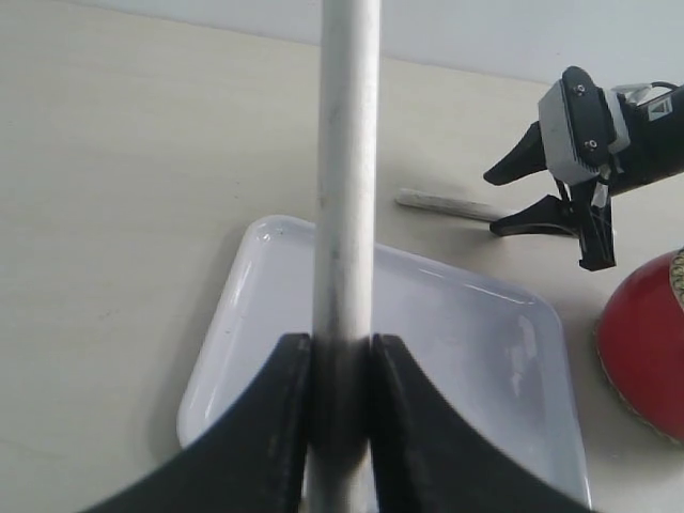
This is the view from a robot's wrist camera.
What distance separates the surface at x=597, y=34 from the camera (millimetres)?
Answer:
635 mm
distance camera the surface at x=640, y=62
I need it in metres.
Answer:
0.675 m
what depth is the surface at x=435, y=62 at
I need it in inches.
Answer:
25.0 in
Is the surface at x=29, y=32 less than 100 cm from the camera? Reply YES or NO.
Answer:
YES
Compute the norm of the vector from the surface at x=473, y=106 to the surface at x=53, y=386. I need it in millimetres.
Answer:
497 mm
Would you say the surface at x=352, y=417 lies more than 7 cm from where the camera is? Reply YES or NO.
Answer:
YES
